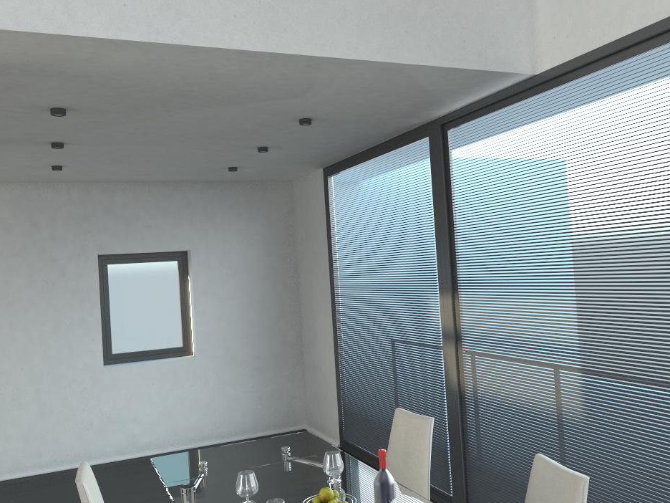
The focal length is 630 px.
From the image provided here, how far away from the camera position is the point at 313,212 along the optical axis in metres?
6.47

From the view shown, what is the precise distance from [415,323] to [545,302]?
1387 mm

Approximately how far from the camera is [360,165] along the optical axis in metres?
5.47

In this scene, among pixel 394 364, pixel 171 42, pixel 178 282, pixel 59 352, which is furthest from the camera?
pixel 178 282

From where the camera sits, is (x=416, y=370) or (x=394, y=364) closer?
(x=416, y=370)

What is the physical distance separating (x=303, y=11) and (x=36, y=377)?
15.0ft

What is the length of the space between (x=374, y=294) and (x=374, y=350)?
0.47 m

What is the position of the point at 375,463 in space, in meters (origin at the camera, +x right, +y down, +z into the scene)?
(0.35, 1.81, 5.44)

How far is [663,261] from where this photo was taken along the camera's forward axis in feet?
9.23

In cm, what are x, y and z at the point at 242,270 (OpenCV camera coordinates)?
(-98, 20, 673)

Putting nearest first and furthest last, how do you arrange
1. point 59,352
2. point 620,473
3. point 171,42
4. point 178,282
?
point 171,42 → point 620,473 → point 59,352 → point 178,282

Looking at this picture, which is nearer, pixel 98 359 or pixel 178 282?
pixel 98 359

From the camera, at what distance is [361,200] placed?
549 cm

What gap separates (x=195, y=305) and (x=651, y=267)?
4660 mm

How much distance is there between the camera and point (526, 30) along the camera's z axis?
11.3 feet

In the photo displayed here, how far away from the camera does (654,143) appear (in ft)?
9.14

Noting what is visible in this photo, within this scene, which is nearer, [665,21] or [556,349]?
[665,21]

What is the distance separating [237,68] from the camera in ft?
9.93

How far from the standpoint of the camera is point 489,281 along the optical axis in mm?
3943

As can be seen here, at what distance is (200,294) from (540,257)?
13.0 feet

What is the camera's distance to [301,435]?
3.80 meters

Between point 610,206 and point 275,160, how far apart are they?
3.17m

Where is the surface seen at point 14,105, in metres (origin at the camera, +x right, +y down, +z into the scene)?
(-1.72, -0.78, 3.41)
